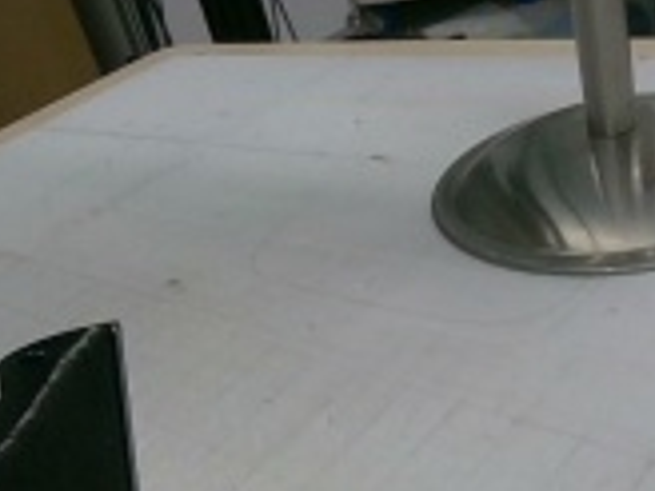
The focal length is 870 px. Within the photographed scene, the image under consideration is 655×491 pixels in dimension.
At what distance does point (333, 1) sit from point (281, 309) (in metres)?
2.453

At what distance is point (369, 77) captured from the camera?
0.527 meters

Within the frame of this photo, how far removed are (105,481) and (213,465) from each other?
0.543ft

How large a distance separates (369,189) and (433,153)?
0.126 feet

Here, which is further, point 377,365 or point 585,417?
point 377,365

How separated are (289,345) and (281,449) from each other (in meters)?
0.054

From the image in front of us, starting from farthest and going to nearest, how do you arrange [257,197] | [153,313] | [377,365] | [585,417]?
[257,197] → [153,313] → [377,365] → [585,417]

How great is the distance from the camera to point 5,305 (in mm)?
388

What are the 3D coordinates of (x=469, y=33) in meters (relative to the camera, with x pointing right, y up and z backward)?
(0.427, 0.626, -2.659)

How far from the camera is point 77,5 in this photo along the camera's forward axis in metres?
2.165

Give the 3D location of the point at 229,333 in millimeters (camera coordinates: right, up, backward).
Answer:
(-35, -32, -316)

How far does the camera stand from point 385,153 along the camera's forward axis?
0.422 m

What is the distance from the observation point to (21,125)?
63.8 centimetres

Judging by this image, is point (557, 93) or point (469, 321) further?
point (557, 93)

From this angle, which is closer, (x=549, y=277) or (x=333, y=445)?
(x=333, y=445)

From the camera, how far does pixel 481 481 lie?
21.7 centimetres

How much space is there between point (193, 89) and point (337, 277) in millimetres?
313

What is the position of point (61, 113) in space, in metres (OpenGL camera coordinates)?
(-0.188, 0.092, -0.639)

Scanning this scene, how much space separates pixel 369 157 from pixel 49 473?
353 mm

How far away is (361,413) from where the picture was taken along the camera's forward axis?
0.835 ft

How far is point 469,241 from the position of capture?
12.58 inches

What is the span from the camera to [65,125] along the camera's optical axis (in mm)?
610

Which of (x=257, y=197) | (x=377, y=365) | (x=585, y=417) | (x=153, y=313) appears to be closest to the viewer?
(x=585, y=417)
